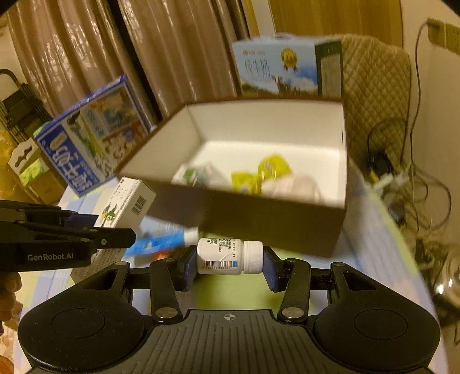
Query: When you look at this photo, can you tell me which of the two, the blue tube or the brown storage box at (232, 134), is positioned farther away from the camera that took it?
Result: The brown storage box
Query: The blue milk carton box at (289, 65) — depth? In centimetres, please. Roughly is fine.
Result: 42 cm
Query: How broad is the small white pill bottle? In centimetres, please. Roughly is fine.
Result: 2 cm
Query: Give an estimate of the distance between the brown storage box at (232, 134) and the blue milk carton box at (289, 65). In centimetres, please. Roughly is fine.
Result: 22 cm
Query: Range to the small white pill bottle? In centimetres, please. Roughly is fine.
Result: 12 cm
Query: Please estimate the real-world length of the small white pill bottle, taking its longest visible dimension. In centimetres, please. Roughly is fine.
Result: 4 cm
